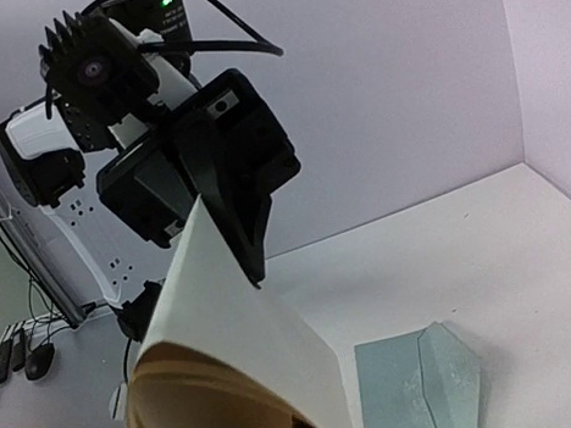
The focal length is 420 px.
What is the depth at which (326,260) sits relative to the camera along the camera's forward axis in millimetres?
789

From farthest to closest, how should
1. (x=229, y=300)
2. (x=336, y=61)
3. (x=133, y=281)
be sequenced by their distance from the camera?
1. (x=336, y=61)
2. (x=133, y=281)
3. (x=229, y=300)

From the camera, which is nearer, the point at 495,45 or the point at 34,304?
the point at 495,45

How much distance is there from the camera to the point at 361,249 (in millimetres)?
780

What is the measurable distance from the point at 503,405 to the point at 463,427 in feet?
0.187

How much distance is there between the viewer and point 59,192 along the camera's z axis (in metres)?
0.496

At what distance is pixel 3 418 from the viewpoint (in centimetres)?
64.5

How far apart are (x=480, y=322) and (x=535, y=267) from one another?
14.0 centimetres

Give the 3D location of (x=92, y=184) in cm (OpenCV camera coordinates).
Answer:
(-26.6, -4.0, 53.7)

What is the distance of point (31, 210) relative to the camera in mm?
747

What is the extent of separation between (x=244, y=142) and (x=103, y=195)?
8.2cm

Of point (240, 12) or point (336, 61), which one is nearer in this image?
point (240, 12)

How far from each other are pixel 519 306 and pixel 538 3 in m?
0.488

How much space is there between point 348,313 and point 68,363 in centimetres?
57.0

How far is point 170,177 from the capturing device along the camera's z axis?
0.190 metres

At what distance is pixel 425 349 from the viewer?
0.545 m

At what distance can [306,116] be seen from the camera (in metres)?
0.724

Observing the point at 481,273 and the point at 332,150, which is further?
the point at 332,150

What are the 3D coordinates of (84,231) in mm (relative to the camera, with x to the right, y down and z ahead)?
(-277, 25, 534)

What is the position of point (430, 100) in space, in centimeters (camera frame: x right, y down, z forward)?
(27.2, -20.8, 73.4)

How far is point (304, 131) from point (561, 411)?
0.593m

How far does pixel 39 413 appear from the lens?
0.636m

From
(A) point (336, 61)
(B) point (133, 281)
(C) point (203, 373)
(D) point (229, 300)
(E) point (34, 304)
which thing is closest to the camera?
(C) point (203, 373)
